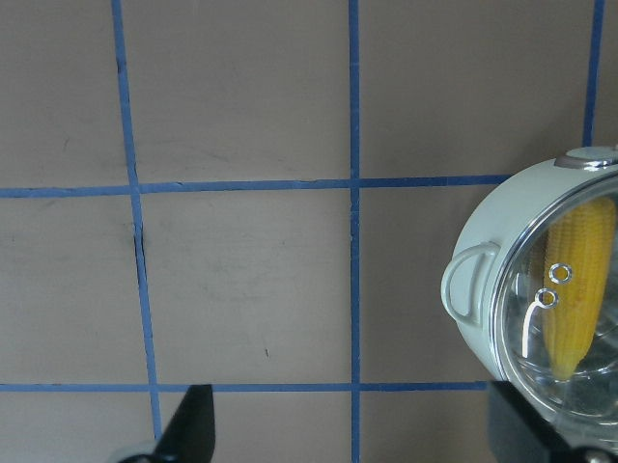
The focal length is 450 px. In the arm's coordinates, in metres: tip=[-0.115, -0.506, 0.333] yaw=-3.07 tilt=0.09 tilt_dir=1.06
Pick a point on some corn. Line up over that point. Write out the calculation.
Corn: at (577, 288)
Going straight down, the gripper lands at: (337, 231)
Gap right in the image ≈ 0.214 m
Gap up in the image ≈ -0.036 m
Image right, in the arm's axes = (cos(yaw), sin(yaw)) = (cos(-3.07), sin(-3.07)) = (-0.997, -0.072)
Image up, in the arm's axes = (-sin(yaw), cos(yaw)) = (0.072, -0.997)
Move = gap right × image right + gap up × image up = 0.214 × (-0.997, -0.072) + (-0.036) × (0.072, -0.997) = (-0.216, 0.020) m
Goal = tip + move = (-0.115, -0.506) + (-0.216, 0.020) = (-0.331, -0.486) m
Length of the move = √((-0.216)² + 0.020²) = 0.217 m
Lined up already (within 0.02 m)? 0.217 ≥ 0.02, so no
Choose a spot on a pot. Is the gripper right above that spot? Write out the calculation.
Pot: at (483, 252)
Going straight down, the gripper lands at: (337, 231)
Gap right in the image ≈ 0.120 m
Gap up in the image ≈ 0.003 m
Image right, in the arm's axes = (cos(yaw), sin(yaw)) = (cos(-3.07), sin(-3.07)) = (-0.997, -0.072)
Image up, in the arm's axes = (-sin(yaw), cos(yaw)) = (0.072, -0.997)
Move = gap right × image right + gap up × image up = 0.120 × (-0.997, -0.072) + 0.003 × (0.072, -0.997) = (-0.119, -0.012) m
Goal = tip + move = (-0.115, -0.506) + (-0.119, -0.012) = (-0.234, -0.518) m
Length of the move = √((-0.119)² + (-0.012)²) = 0.120 m
Lined up (within 0.02 m)? 0.120 ≥ 0.02, so no
